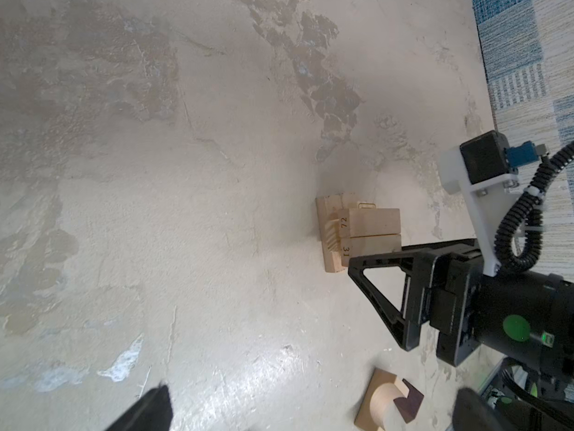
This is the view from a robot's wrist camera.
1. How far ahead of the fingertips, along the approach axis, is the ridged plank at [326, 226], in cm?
21.1 cm
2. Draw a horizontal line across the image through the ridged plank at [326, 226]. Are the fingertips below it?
yes
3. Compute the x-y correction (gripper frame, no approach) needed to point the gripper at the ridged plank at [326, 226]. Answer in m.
right by 0.017 m, down by 0.081 m
